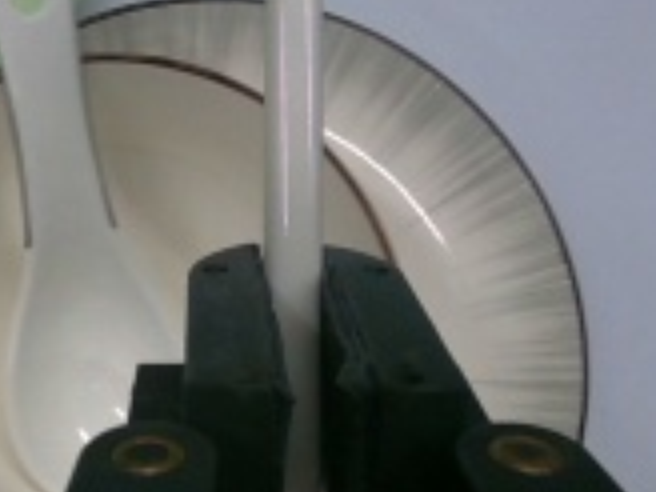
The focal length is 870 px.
distance from camera to the white soup spoon at (46, 186): 16.7 cm.
measured depth of the spot at pixel (190, 58): 22.4 cm.
distant one of the spot at pixel (474, 366), the spot at pixel (174, 178): The spot at pixel (474, 366).
the spot at pixel (506, 458) distance to camera: 7.2 cm.
farther one between the spot at pixel (394, 402) and the spot at pixel (566, 382): The spot at pixel (566, 382).
the spot at pixel (618, 222) depth from viewpoint: 28.1 cm.
line length the spot at pixel (190, 58) to the white soup spoon at (46, 186): 7.0 cm.
